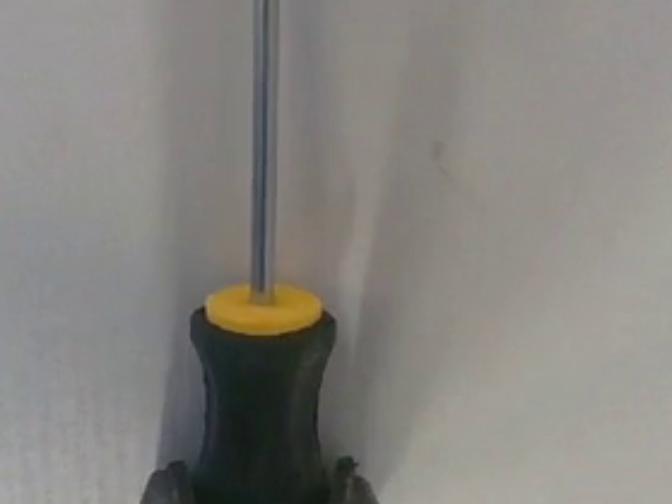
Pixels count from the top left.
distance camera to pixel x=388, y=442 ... 14.8 cm
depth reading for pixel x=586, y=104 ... 13.1 cm
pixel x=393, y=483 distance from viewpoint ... 15.1 cm
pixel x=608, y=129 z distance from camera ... 13.2 cm
